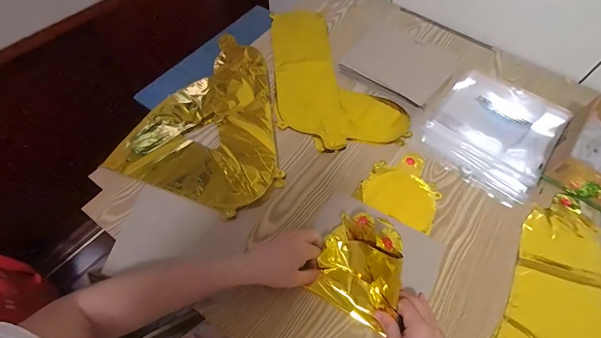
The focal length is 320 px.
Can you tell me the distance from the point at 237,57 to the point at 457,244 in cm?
56.2

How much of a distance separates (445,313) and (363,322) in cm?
11.7

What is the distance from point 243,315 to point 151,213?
0.216 metres

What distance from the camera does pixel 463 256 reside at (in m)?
0.492

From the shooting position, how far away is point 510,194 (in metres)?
0.545

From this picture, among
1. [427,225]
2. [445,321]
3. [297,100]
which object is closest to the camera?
[445,321]

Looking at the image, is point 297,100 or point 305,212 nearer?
point 305,212

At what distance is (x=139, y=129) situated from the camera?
593 mm

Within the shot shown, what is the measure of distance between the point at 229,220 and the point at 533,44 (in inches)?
29.36

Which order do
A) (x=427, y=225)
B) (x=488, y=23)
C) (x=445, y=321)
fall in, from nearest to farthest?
(x=445, y=321)
(x=427, y=225)
(x=488, y=23)

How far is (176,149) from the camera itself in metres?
0.572

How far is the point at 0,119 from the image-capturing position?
0.778 m

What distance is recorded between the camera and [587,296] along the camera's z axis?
45.8cm

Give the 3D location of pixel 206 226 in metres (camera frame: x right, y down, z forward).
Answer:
(-0.147, 0.091, 0.502)

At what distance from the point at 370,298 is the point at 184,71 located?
57.7 centimetres

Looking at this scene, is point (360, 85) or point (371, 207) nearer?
point (371, 207)

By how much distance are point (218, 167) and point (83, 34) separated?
59.8 centimetres

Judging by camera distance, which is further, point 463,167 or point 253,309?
point 463,167

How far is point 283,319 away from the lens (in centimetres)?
44.0

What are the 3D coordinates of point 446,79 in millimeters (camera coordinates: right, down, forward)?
(307, -188, 672)

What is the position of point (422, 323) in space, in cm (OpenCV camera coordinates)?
(14.9, 18.9, 39.2)

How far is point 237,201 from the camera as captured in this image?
0.520 m

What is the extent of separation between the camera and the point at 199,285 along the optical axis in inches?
15.68
